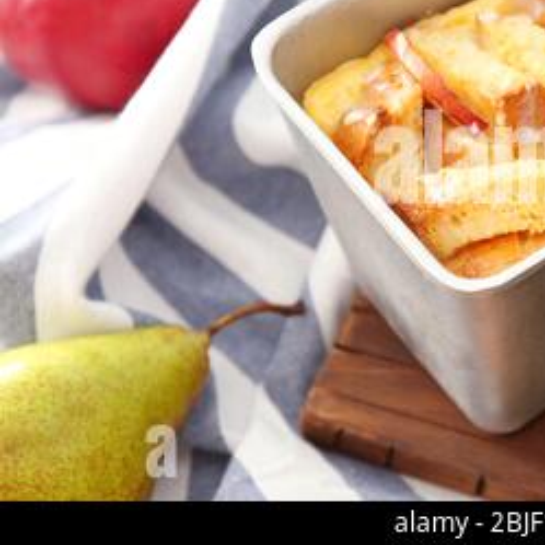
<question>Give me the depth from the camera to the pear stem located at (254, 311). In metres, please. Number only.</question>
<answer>0.742</answer>
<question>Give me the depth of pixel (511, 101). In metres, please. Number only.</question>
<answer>0.666</answer>
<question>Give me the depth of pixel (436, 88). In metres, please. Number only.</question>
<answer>0.677</answer>
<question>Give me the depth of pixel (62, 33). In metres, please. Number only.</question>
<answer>0.778</answer>
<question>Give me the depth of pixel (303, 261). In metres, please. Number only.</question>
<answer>0.771</answer>
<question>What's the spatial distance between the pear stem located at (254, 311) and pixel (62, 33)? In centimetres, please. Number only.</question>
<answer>12.6</answer>
